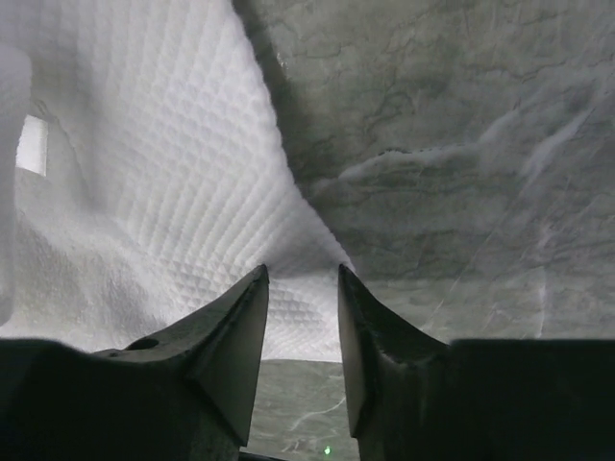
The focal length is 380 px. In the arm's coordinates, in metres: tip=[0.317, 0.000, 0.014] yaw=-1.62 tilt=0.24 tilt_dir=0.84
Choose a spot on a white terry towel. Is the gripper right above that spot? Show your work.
White terry towel: at (167, 194)
Spot straight below the gripper: (301, 275)
Gap right in the picture ≈ -0.044 m
Gap up in the picture ≈ 0.039 m
Picture right, in the arm's axes = (cos(yaw), sin(yaw)) = (cos(-1.62), sin(-1.62)) = (-0.049, -0.999)
Picture up, in the arm's axes = (-sin(yaw), cos(yaw)) = (0.999, -0.049)
Move = gap right × picture right + gap up × picture up = -0.044 × (-0.049, -0.999) + 0.039 × (0.999, -0.049) = (0.041, 0.042) m
New position = tip + move = (0.317, 0.000) + (0.041, 0.042) = (0.358, 0.042) m
Distance to move = √(0.041² + 0.042²) = 0.059 m
Lined up (within 0.02 m)? 0.059 ≥ 0.02, so no
